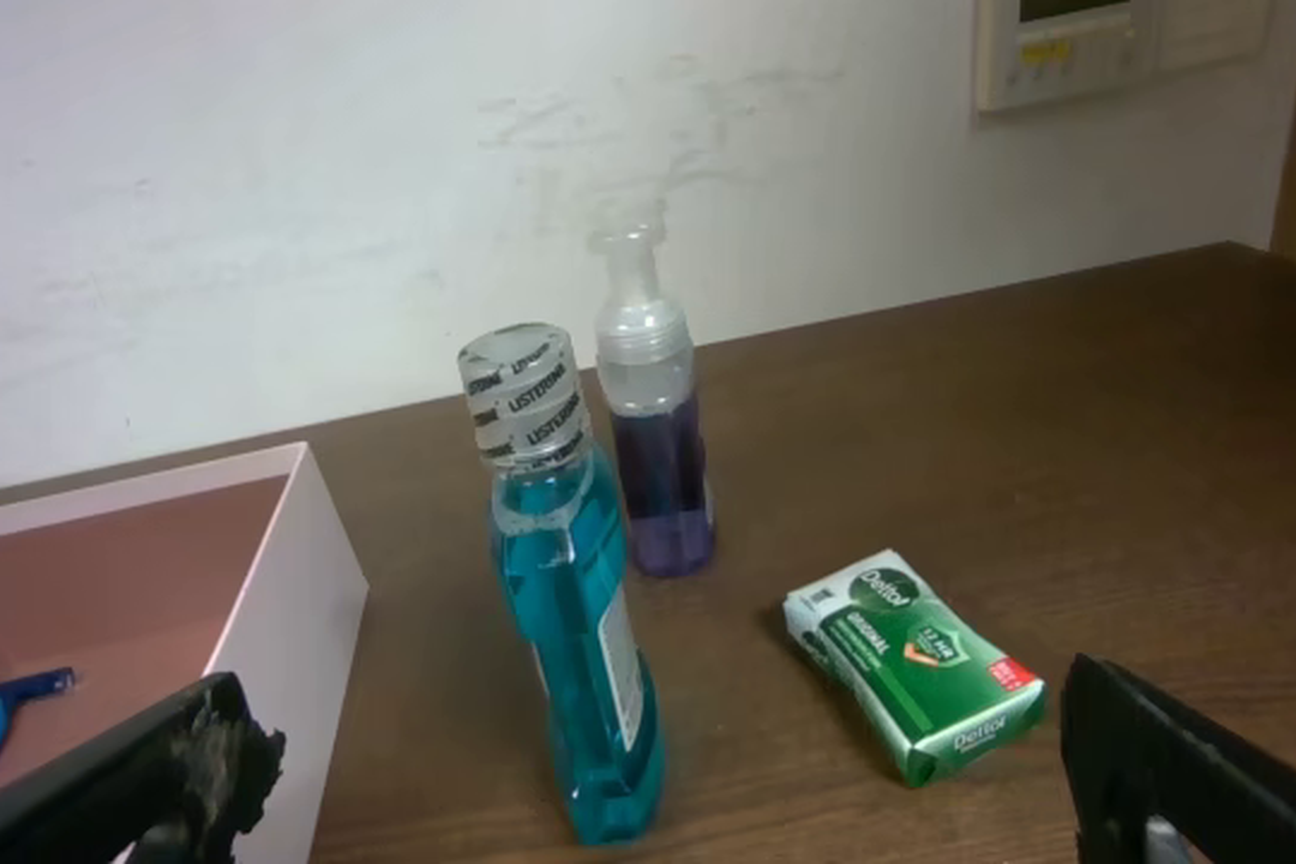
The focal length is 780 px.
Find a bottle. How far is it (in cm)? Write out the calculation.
Pixel: (560, 538)
Opposite edges: (508, 595), (623, 573)
Span in the image = √((623 - 508)² + (595 - 573)²) = 117 px
Real span ≈ 3.4 cm
Depth = focal length × real span / span in the image = 780 × 3.4 / 117 = 22.7 cm
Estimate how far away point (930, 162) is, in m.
0.571
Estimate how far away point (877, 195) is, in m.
0.580
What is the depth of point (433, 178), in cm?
55.4
